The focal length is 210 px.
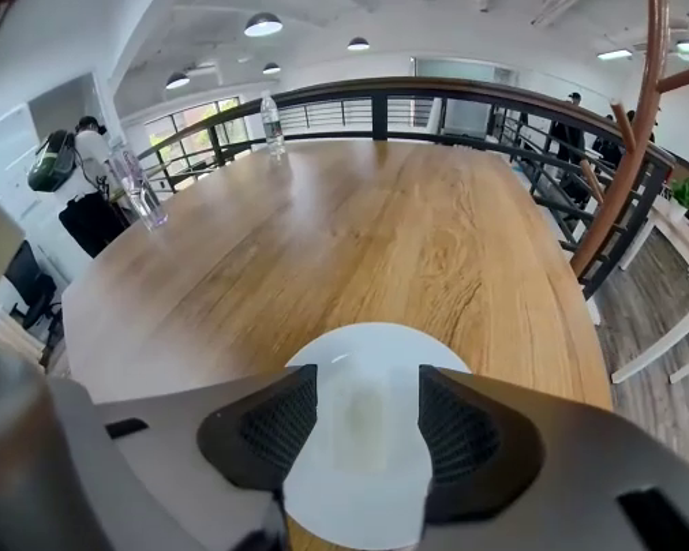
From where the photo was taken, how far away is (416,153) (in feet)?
1.701

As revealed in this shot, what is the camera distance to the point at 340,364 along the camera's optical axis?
0.152 meters

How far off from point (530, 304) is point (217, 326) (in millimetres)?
316

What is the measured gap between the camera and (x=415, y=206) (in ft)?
0.999

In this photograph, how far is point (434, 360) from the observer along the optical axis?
0.137 m

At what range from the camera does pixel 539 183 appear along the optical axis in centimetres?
147.6

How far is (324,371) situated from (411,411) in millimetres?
70

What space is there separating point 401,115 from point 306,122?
282.4cm

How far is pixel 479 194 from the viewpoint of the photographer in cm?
31.8

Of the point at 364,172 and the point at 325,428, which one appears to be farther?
the point at 364,172

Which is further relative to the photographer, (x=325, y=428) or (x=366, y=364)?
(x=366, y=364)

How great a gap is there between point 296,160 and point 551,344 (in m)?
0.695

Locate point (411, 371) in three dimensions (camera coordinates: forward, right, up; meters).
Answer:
(0.140, 0.048, -0.072)

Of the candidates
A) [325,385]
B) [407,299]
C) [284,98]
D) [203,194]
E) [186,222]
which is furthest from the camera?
[284,98]

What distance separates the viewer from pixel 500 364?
0.428 feet

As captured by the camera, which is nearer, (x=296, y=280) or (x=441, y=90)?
(x=296, y=280)

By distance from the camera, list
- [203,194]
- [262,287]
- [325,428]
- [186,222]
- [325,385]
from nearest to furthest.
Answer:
[325,428]
[325,385]
[262,287]
[186,222]
[203,194]

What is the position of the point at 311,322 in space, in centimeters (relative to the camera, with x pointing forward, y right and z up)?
(18.6, -3.0, -4.3)

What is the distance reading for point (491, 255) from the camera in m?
0.211

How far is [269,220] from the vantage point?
329mm

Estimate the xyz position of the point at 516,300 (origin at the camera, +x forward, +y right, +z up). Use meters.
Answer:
(0.165, 0.170, -0.027)

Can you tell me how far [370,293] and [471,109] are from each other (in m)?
6.777

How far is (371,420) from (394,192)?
1.111ft
